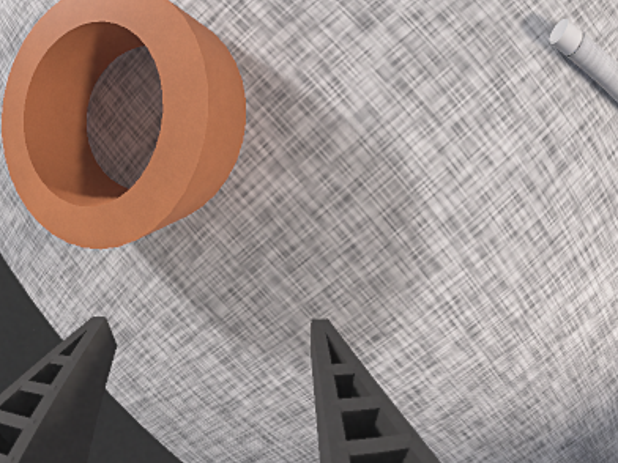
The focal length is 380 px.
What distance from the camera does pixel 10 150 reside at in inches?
5.29

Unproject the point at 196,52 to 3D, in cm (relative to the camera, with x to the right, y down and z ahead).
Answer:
(-3.9, -6.2, 11.7)

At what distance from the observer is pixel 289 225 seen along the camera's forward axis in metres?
0.177

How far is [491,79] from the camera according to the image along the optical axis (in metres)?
0.150

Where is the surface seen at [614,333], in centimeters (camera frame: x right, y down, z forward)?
(18.2, 6.3, 17.0)

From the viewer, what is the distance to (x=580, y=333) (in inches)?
6.80

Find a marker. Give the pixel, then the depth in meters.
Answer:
(614,82), 0.130 meters

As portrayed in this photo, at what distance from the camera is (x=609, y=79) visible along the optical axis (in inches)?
5.11

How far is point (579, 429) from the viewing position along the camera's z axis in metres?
0.188

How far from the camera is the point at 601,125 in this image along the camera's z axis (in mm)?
147

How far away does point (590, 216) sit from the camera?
15.8cm

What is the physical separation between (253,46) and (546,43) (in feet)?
0.467

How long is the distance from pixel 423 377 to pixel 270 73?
0.172 metres
